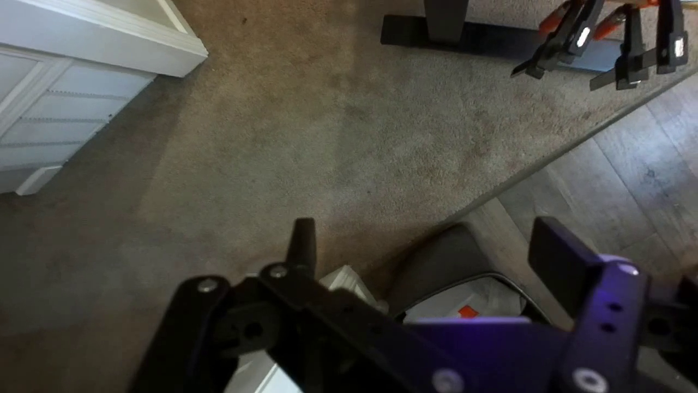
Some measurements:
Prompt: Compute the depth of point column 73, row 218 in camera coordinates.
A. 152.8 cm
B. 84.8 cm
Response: A.

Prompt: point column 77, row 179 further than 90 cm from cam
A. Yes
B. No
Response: A.

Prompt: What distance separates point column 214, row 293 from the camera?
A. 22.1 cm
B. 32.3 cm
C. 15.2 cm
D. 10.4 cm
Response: D.

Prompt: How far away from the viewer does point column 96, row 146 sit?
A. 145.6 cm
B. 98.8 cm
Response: A.

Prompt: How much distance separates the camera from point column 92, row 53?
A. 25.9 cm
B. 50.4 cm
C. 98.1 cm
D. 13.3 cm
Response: C.

